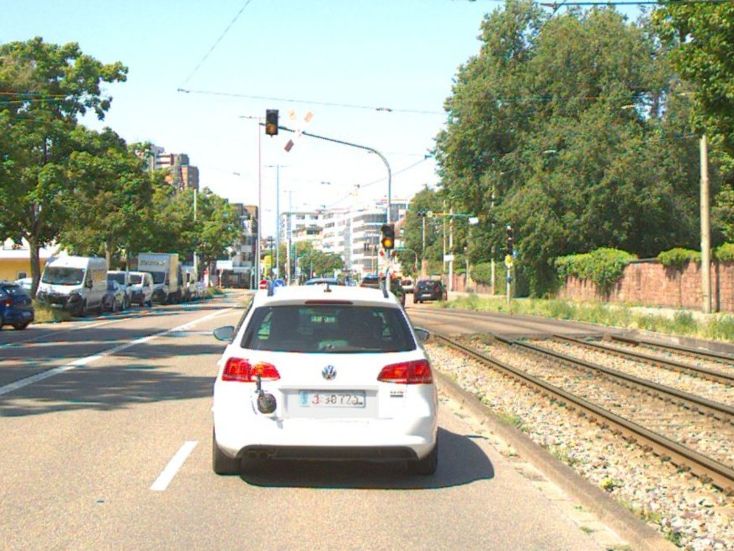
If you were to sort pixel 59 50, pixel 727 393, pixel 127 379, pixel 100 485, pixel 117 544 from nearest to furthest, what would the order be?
pixel 117 544 → pixel 100 485 → pixel 727 393 → pixel 127 379 → pixel 59 50

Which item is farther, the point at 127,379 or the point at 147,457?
the point at 127,379

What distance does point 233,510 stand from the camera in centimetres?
910

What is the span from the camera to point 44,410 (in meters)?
15.4

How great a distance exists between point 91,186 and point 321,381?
6019cm

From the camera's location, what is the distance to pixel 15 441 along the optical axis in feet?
41.2

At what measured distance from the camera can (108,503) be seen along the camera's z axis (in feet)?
29.9

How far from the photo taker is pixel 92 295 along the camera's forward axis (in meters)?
59.6

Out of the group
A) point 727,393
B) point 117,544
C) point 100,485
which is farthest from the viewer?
point 727,393

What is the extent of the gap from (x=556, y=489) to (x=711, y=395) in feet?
29.4

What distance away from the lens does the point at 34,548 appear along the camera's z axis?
301 inches

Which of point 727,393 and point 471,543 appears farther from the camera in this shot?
point 727,393

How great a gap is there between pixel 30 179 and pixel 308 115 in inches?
833

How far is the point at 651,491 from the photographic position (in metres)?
9.92

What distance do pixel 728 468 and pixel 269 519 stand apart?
12.9ft

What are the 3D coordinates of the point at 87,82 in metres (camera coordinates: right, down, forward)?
(-13.24, -8.67, 64.13)

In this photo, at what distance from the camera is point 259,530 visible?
329 inches

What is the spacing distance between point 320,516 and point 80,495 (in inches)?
69.8

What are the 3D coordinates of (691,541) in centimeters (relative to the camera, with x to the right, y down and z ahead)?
(185, 144, 779)

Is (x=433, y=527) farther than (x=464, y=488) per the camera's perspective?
No

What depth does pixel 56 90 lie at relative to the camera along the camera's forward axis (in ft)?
205

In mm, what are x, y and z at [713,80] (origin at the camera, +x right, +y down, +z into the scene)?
(8775, -4714, 34514)

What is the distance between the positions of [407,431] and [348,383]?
61 cm
